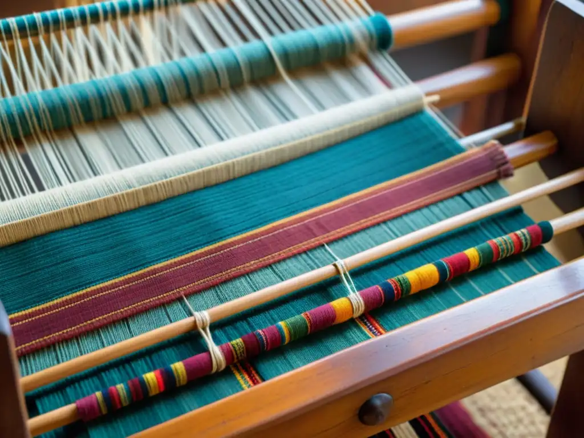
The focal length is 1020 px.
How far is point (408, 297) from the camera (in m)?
0.896
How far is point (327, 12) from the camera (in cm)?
116.9
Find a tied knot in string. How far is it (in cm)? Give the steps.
Position in the image: (208, 338)
Edge pixels: (183, 294), (222, 370)
Size in pixels = √((222 - 183)² + (370 - 294)²) = 85 px
True size ≈ 7.0 cm
Depth = focal length · true size / size in pixels = 1020 · 7.0 / 85 = 84.0 cm
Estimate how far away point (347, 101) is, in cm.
110.0
